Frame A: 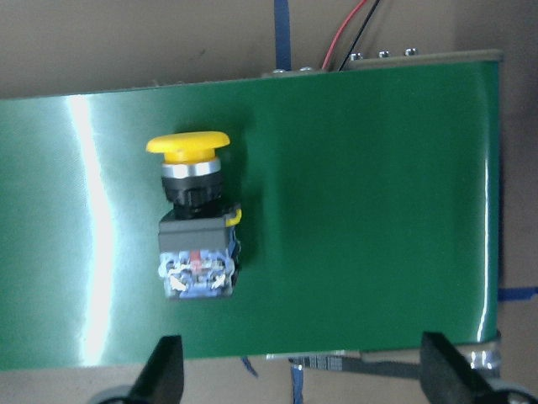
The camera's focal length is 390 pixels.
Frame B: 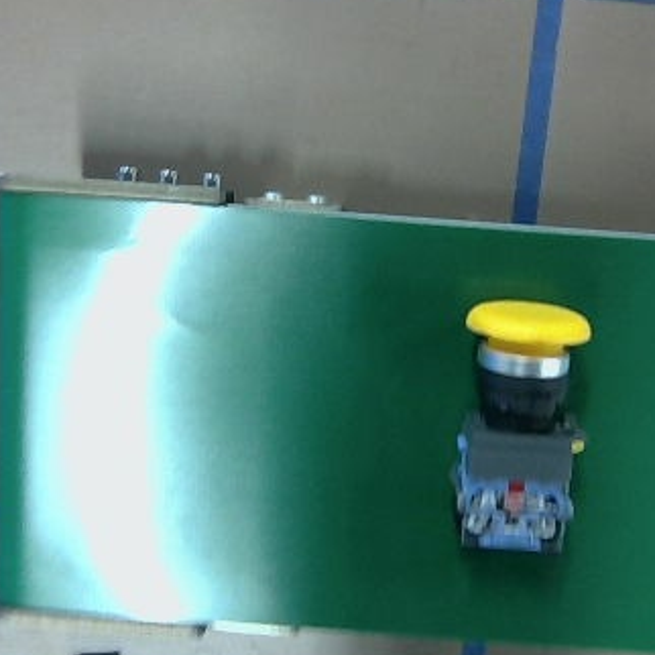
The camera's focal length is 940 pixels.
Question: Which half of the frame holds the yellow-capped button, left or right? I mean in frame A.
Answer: left

